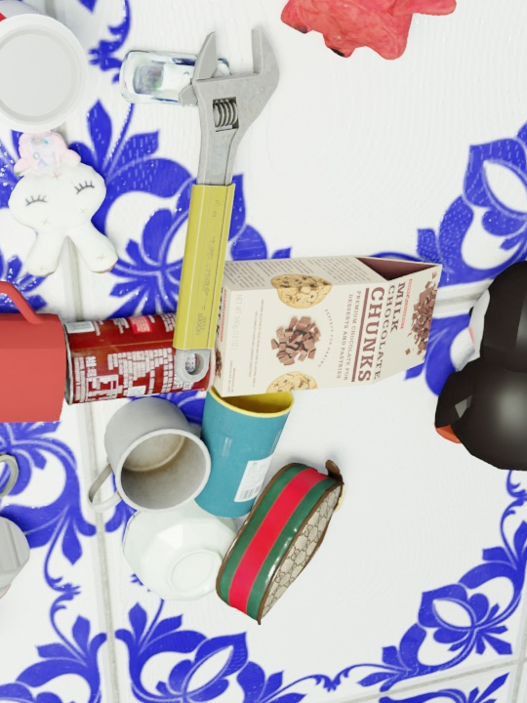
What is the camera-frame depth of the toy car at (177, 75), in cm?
68.0
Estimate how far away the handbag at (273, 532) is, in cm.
85.7
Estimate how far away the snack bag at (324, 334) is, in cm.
77.7
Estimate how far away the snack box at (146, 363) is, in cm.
74.8
